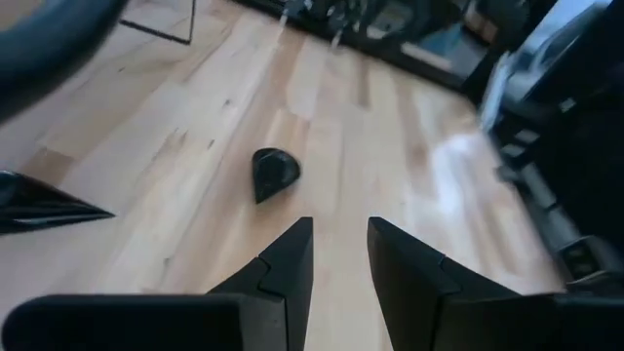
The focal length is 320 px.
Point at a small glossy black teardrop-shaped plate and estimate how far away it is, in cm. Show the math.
Pixel: (276, 167)
Edge pixels: (253, 175), (299, 175)
Size in pixels = 299 - 253 = 46 px
Actual size ~ 4.5 cm
Depth = focal length * actual size / size in pixels = 320 * 4.5 / 46 = 31.3 cm
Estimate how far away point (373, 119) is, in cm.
47.2
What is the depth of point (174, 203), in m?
0.258
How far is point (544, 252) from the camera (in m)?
0.389
